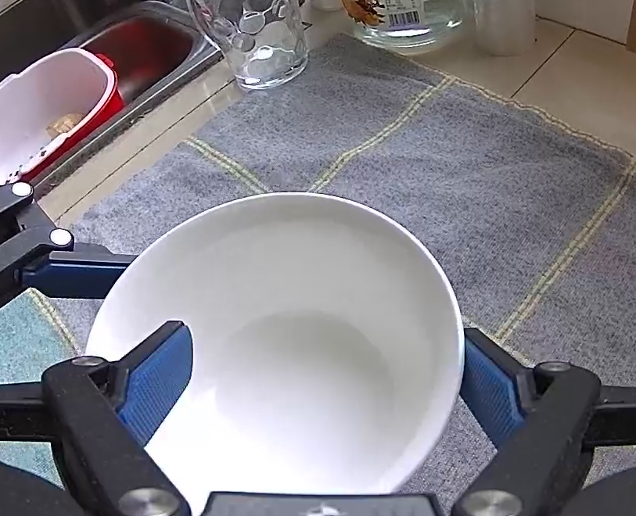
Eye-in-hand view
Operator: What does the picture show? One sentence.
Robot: A robot gripper is around a white bowl on a grey cloth with yellow stripes, beside a kitchen sink.
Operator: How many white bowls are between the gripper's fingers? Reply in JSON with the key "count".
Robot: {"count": 1}
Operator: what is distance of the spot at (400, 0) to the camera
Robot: 387 mm
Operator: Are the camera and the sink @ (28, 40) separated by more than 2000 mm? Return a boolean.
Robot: false
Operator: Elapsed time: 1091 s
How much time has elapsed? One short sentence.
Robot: The elapsed time is 1091 seconds.
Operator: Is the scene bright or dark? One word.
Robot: Bright
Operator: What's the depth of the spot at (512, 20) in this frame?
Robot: 379 mm
